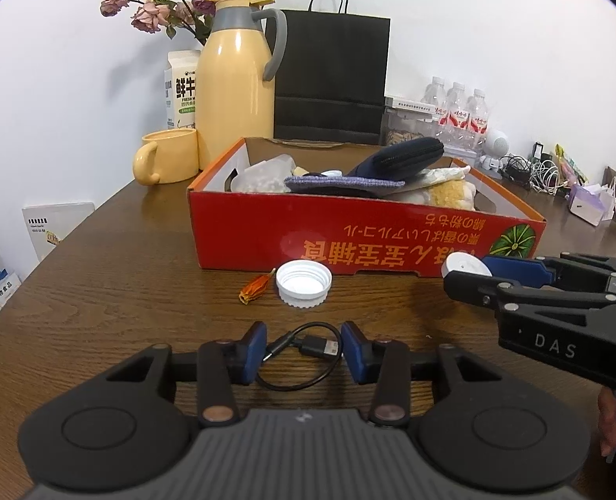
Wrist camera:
Between the wooden table located at [111, 289] and point [300, 264], the distance is six inches.
From the lens, point [554, 253] is about thirteen inches away.
The wooden table located at [111, 289] lies at roughly eight inches from the camera.
Between point [300, 264] and point [307, 362], the one that lies farther from the camera is point [300, 264].
The z-distance from the camera to point [418, 310] is eight inches.
The camera's distance to point [301, 102] comes out to twenty-two inches.
The image puts point [325, 24] at a depth of eighteen inches.
